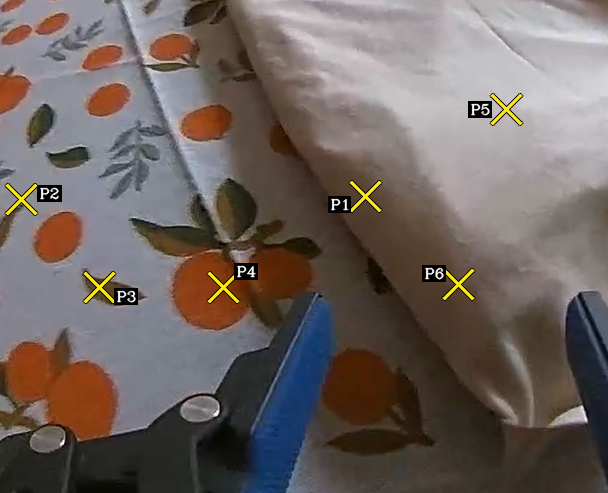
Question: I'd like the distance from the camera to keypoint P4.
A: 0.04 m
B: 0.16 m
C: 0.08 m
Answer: B

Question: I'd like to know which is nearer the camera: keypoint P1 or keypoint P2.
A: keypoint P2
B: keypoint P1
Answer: B

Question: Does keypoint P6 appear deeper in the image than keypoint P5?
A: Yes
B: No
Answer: B

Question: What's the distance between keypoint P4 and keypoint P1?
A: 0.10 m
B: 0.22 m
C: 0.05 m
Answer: C

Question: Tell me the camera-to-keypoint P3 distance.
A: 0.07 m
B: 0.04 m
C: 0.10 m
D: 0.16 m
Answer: D

